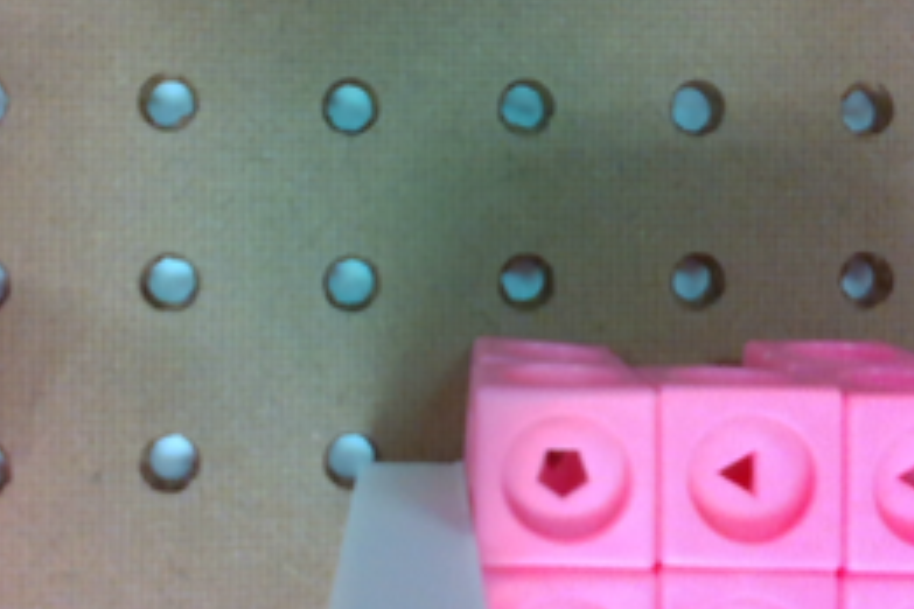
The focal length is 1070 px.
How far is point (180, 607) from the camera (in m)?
0.152
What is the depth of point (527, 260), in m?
0.158
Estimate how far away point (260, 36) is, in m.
0.152
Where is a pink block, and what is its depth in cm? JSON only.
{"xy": [751, 439], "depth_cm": 12.1}
